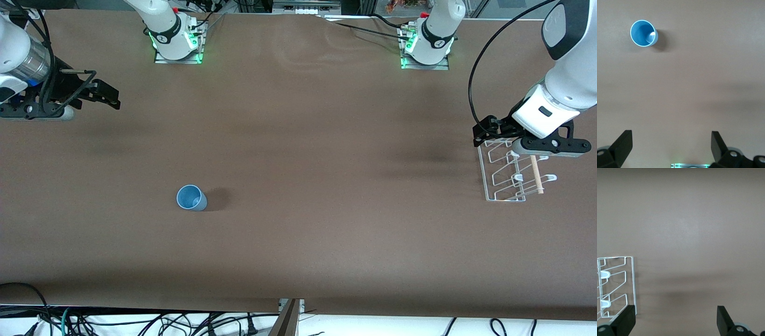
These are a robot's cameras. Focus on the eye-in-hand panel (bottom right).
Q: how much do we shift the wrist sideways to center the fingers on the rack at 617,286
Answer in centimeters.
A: Left 24.9 centimetres.
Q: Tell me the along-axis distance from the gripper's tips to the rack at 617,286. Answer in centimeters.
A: About 34.9 centimetres.
